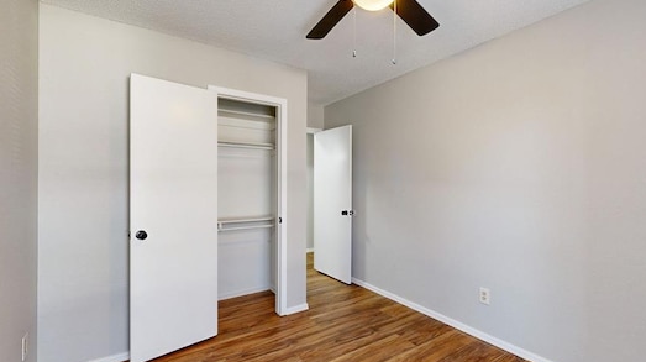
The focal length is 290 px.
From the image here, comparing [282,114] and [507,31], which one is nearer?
[507,31]

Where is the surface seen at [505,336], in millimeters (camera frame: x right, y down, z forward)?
(1454, 1237, 2305)

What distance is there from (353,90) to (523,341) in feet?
9.96

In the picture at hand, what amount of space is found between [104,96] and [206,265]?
1470 mm

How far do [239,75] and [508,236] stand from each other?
2670 mm

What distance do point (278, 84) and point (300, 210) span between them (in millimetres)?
1278

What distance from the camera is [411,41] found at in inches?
97.0

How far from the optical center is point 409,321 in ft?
9.11

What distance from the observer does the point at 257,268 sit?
3.49 metres

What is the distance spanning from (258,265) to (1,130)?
255 cm

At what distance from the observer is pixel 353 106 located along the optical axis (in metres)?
3.85

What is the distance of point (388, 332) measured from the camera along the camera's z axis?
2568 millimetres

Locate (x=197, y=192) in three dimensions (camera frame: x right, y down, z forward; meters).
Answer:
(-1.02, 0.09, 2.38)

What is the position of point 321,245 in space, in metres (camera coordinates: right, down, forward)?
(-0.02, 0.92, 4.16)

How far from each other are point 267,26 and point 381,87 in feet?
5.42

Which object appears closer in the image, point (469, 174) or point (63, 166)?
point (63, 166)

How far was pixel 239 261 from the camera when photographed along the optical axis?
11.1 feet

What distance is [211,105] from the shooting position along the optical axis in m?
2.46

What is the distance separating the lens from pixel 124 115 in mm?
2187

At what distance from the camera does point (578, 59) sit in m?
1.94

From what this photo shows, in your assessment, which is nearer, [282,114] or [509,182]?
[509,182]
